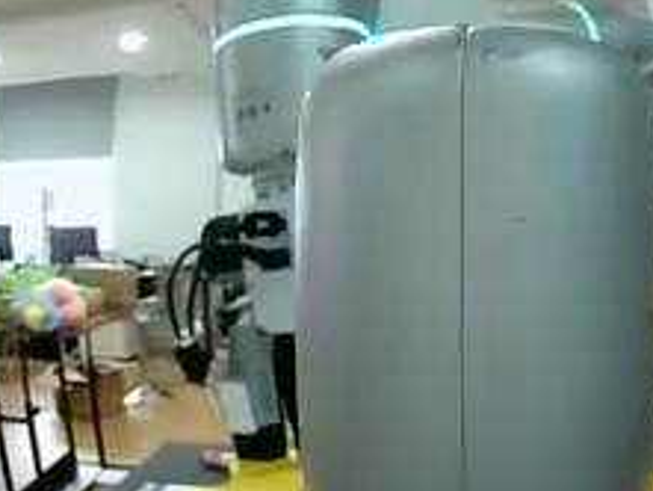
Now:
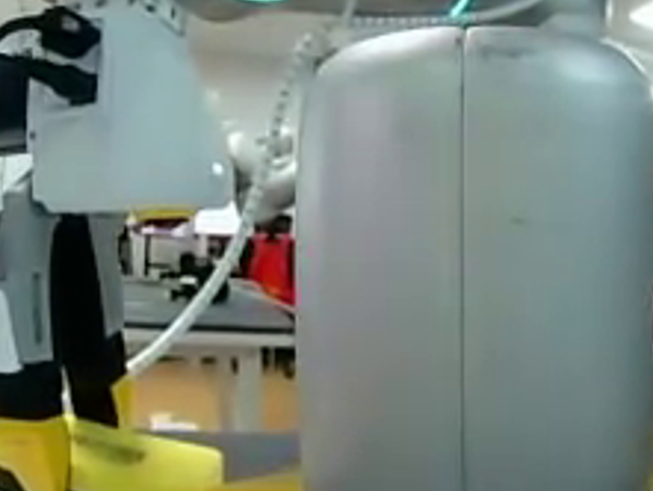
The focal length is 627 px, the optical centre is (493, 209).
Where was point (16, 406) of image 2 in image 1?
[254, 452]
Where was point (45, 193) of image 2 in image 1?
[269, 318]
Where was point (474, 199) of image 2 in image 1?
moved
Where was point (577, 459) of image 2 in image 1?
moved
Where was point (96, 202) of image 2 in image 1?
[304, 322]
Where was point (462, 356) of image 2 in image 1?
moved
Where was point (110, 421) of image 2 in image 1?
hidden
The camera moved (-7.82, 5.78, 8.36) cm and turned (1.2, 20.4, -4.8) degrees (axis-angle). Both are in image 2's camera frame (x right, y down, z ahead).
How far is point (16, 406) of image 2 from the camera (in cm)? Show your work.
Match in image 1: (254, 452)
Lens distortion: too large to triangulate
Depth ≈ 17.5 cm
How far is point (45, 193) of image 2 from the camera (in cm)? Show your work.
Match in image 1: (269, 318)
Lens distortion: too large to triangulate
Depth ≈ 18.4 cm
